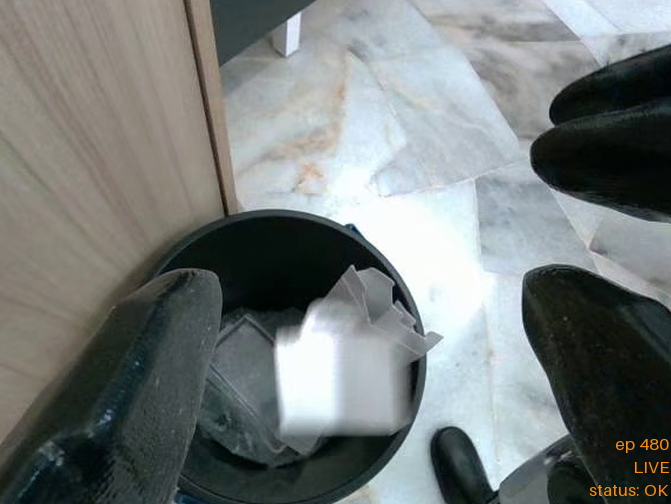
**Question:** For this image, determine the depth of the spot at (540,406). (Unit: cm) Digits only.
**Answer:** 73.9

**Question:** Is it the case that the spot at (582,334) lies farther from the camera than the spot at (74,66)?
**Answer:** no

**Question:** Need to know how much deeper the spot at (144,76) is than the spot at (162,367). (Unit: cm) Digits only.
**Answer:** 23.7

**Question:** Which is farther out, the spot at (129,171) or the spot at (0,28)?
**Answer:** spot at (129,171)

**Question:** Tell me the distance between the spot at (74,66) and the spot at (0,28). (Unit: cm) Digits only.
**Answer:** 4.6

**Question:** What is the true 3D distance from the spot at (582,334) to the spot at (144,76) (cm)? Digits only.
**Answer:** 30.8

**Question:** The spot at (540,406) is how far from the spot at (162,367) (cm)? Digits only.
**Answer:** 78.6

